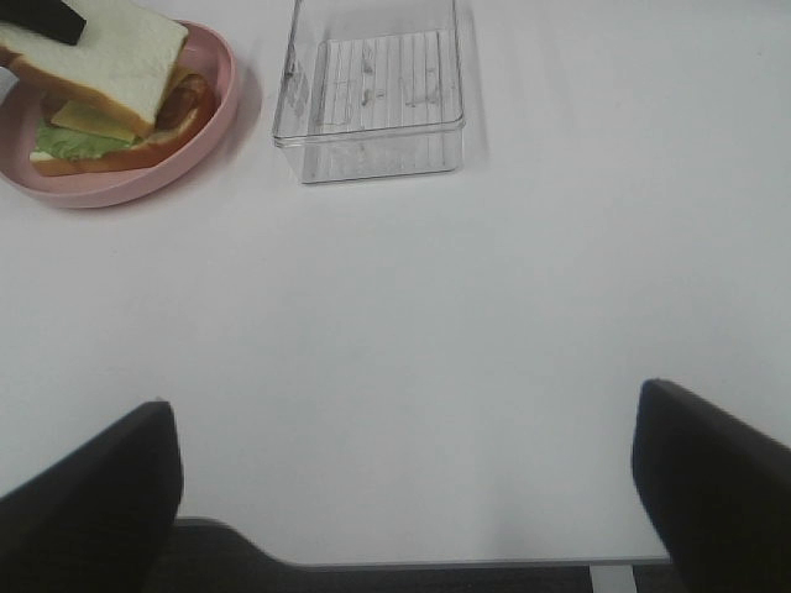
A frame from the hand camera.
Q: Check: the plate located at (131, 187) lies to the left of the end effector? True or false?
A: true
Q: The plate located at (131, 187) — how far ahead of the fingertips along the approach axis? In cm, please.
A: 34.0
